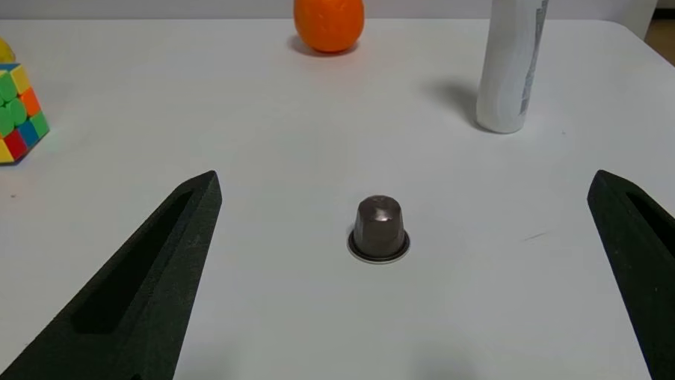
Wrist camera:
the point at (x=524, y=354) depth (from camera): 8.7 in.
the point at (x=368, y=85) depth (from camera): 18.5 in.
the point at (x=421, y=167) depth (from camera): 13.9 in.
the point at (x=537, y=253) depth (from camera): 10.8 in.
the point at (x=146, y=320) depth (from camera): 3.4 in.
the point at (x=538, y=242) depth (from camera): 11.1 in.
